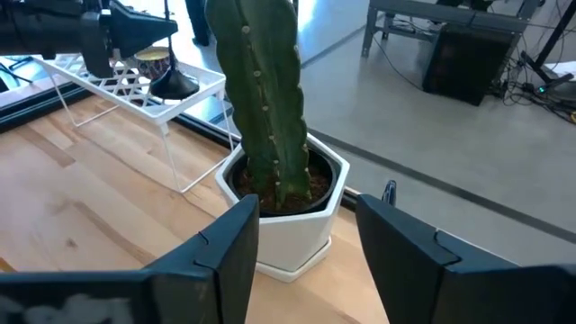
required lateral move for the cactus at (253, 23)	left
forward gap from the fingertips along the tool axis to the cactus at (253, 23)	0.125 m
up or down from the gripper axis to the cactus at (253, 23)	up
